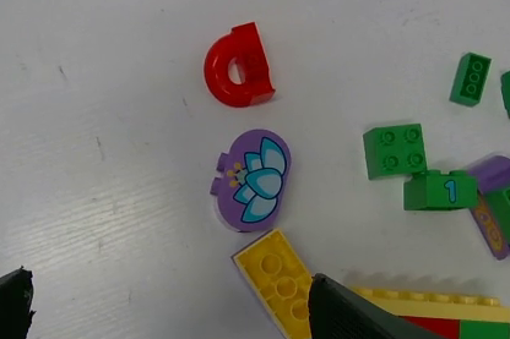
Would you say the green brick located at (394, 147) is wider than 2 centimetres? Reply YES or NO.
=> YES
Let me know the depth of the yellow brick located at (269, 263). Give it in cm.
=> around 28.0 centimetres
How far do you reckon the yellow brick located at (269, 263) is from the green brick located at (394, 147) (cm)?
=> around 11.5 centimetres
